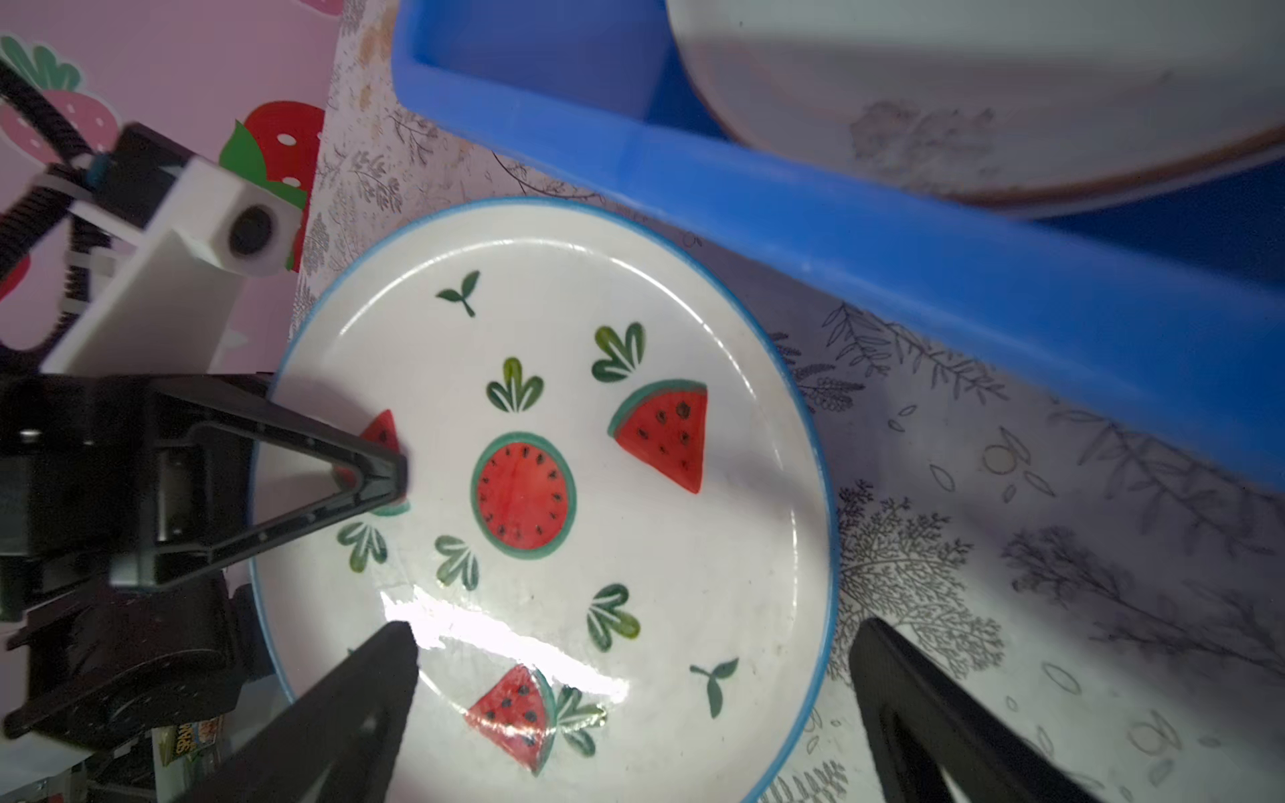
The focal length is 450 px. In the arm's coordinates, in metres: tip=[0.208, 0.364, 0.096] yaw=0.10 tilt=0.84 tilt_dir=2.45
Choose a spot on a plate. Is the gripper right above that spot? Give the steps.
Plate: pixel (600, 556)
Going straight down, the gripper lands at: (739, 582)
Offset right in the image ≈ -0.045 m
Offset up in the image ≈ 0.003 m
Image right, in the arm's axes = (cos(yaw), sin(yaw)) = (cos(0.10), sin(0.10)) = (0.995, 0.100)
Image up, in the arm's axes = (-sin(yaw), cos(yaw)) = (-0.100, 0.995)
Move = offset right × image right + offset up × image up = -0.045 × (0.995, 0.100) + 0.003 × (-0.100, 0.995) = (-0.045, -0.002) m
Goal = tip + move = (0.208, 0.364) + (-0.045, -0.002) = (0.163, 0.362) m
Length of the move = √((-0.045)² + (-0.002)²) = 0.045 m
Lined up (within 0.02 m)? 0.045 ≥ 0.02, so no
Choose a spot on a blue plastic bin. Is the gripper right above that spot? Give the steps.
Blue plastic bin: pixel (1148, 336)
Going straight down, the gripper lands at: (739, 582)
Offset right in the image ≈ 0.073 m
Offset up in the image ≈ 0.049 m
Image right, in the arm's axes = (cos(yaw), sin(yaw)) = (cos(0.10), sin(0.10)) = (0.995, 0.100)
Image up, in the arm's axes = (-sin(yaw), cos(yaw)) = (-0.100, 0.995)
Move = offset right × image right + offset up × image up = 0.073 × (0.995, 0.100) + 0.049 × (-0.100, 0.995) = (0.068, 0.056) m
Goal = tip + move = (0.208, 0.364) + (0.068, 0.056) = (0.276, 0.420) m
Length of the move = √(0.068² + 0.056²) = 0.088 m
Lined up (within 0.02 m)? 0.088 ≥ 0.02, so no
